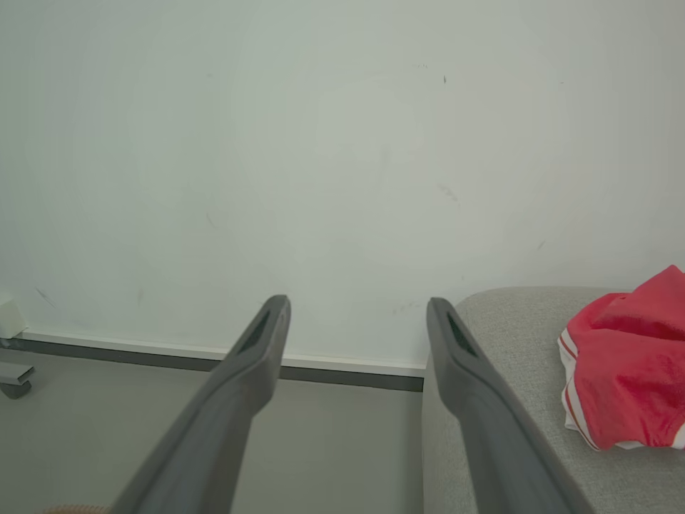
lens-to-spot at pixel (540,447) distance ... 5.8 cm
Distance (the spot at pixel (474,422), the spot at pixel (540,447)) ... 1.4 cm
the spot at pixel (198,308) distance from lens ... 74.5 cm
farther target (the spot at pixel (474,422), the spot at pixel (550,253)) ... The spot at pixel (550,253)
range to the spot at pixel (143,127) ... 61.0 cm
